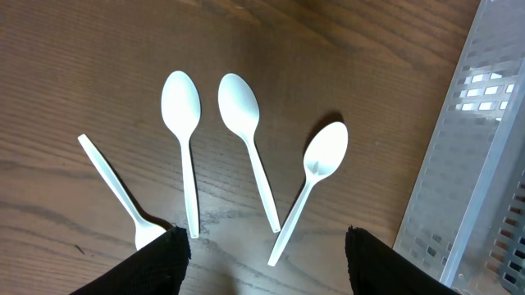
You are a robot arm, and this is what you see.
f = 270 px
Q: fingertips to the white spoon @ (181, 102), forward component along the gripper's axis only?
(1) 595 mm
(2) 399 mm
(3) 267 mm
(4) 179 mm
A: (4) 179 mm
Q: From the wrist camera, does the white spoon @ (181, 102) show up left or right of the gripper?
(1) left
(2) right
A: (1) left
